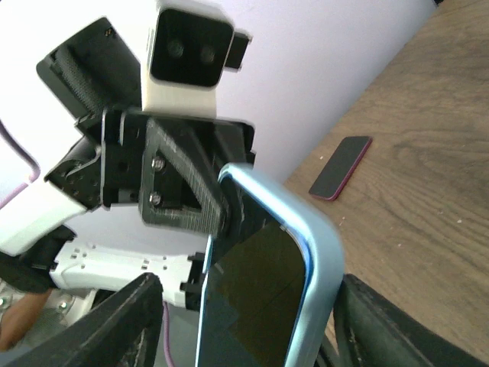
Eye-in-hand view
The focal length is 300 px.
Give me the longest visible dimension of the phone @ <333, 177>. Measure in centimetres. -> 14.6
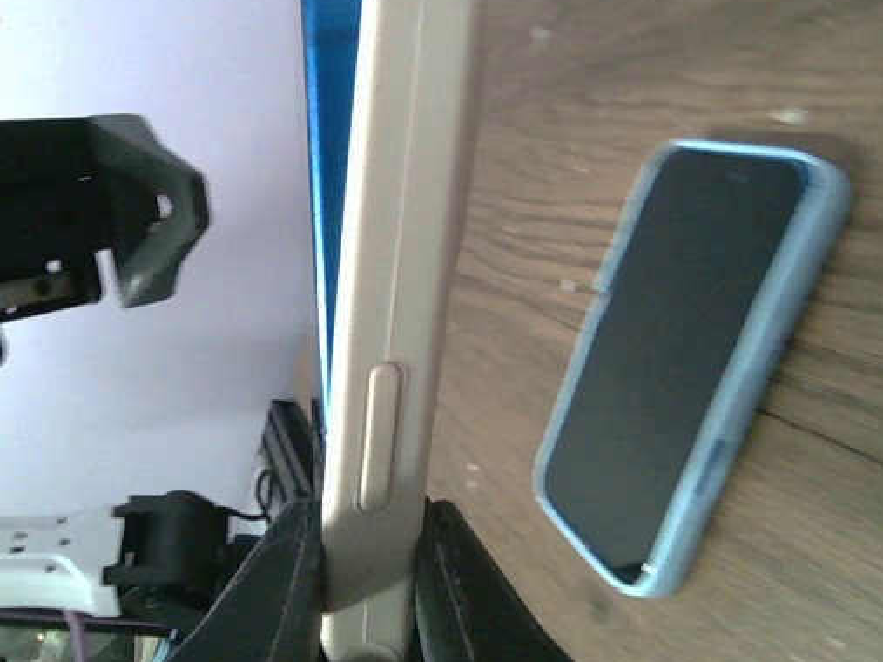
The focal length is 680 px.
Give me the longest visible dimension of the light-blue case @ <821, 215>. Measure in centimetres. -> 15.2
